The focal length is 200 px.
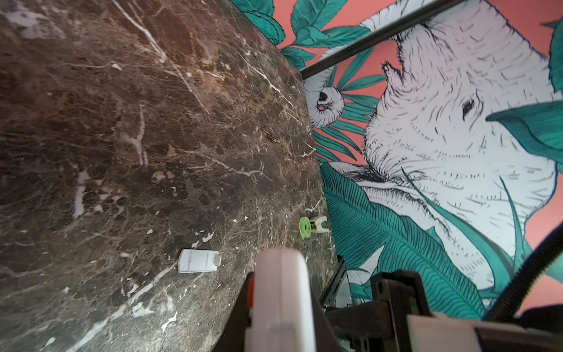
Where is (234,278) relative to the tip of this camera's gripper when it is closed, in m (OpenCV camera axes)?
(-0.063, 0.106, 0.211)

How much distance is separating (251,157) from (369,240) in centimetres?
59.1

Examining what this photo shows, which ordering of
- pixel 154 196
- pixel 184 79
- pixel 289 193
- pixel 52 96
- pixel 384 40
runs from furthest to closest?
pixel 384 40
pixel 289 193
pixel 184 79
pixel 154 196
pixel 52 96

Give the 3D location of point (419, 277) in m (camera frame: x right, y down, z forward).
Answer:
(0.108, 0.076, 0.148)

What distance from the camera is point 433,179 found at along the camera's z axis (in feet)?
2.107

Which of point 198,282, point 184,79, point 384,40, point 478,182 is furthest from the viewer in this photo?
point 384,40

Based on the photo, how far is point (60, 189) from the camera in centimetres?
16.6

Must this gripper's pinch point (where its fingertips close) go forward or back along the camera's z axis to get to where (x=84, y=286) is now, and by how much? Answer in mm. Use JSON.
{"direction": "forward", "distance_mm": 73}

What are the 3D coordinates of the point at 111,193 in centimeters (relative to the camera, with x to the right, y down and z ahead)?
(-16.2, 2.2, 19.5)

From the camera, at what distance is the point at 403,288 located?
0.143 m

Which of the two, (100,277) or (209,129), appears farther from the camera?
(209,129)

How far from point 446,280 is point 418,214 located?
0.201 meters

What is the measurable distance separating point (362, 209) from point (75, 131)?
0.790 meters

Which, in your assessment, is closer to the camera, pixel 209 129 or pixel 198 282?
pixel 198 282

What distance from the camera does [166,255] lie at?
0.228m

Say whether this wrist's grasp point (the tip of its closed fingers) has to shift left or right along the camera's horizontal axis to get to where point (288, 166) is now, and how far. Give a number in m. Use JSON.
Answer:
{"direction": "right", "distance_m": 0.037}

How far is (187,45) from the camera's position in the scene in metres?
0.317

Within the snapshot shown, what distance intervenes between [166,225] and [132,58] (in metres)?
0.192

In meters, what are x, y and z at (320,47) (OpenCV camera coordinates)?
(0.168, -0.424, 0.731)

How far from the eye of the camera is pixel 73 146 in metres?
0.178

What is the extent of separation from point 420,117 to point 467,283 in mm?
503

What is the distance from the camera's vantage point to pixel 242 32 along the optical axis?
1.538 feet

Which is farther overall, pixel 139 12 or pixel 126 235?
pixel 139 12

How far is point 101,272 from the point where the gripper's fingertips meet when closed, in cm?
18.1

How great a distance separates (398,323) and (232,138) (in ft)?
1.051

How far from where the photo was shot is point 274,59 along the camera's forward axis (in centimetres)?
59.6

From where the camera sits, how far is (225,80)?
37.8 centimetres
